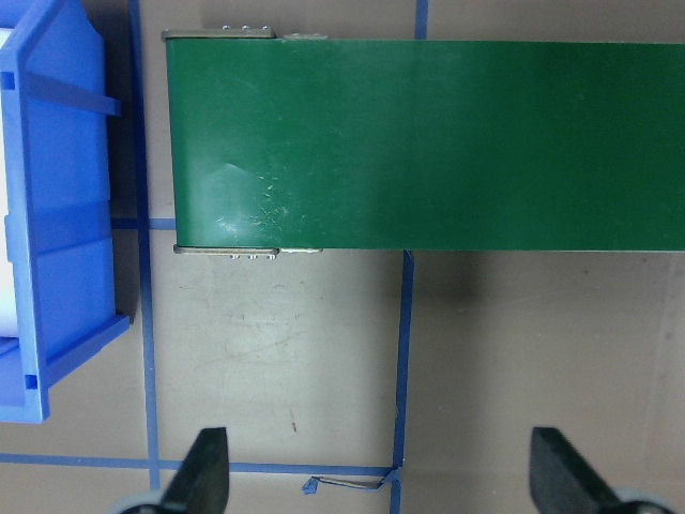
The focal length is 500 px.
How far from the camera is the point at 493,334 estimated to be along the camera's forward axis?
461 mm

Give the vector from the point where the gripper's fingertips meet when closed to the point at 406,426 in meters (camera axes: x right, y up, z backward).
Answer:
(0.045, -0.106, -0.316)

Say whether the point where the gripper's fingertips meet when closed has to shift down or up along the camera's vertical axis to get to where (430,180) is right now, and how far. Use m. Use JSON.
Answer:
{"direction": "up", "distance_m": 0.115}

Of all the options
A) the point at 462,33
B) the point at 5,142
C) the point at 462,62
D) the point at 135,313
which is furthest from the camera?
the point at 135,313

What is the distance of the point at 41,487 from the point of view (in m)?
0.491

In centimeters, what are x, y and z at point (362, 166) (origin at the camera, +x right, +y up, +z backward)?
(1.1, 6.7, -36.9)

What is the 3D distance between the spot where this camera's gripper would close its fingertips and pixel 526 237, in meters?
0.259

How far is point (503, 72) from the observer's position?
357mm

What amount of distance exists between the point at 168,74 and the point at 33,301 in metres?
0.181

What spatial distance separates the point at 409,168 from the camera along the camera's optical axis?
0.369 meters

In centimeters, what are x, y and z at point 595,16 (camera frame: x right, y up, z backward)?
(20.8, 20.1, -41.3)

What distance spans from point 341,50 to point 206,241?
0.173 metres

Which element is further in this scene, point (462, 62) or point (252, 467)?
point (252, 467)

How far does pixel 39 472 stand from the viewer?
1.603 ft

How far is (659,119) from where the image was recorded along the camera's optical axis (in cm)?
36.2

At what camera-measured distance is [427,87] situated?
1.180 ft

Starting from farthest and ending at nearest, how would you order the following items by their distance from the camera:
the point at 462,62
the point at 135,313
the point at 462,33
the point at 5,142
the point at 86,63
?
the point at 135,313 → the point at 462,33 → the point at 86,63 → the point at 462,62 → the point at 5,142

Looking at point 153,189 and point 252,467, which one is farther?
point 252,467

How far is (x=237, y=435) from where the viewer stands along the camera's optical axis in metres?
0.480

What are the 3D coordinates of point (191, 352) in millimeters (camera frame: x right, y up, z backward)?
(-147, -91, -466)

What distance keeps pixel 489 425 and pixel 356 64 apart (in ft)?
1.144

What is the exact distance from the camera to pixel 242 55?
35.5 centimetres

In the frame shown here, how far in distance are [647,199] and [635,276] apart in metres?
0.107

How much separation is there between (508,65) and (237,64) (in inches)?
7.71

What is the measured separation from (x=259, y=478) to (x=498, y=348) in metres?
0.264

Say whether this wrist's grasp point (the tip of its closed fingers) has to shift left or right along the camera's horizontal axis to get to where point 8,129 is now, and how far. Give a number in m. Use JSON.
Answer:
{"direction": "left", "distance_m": 0.217}

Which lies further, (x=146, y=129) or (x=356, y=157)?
(x=146, y=129)
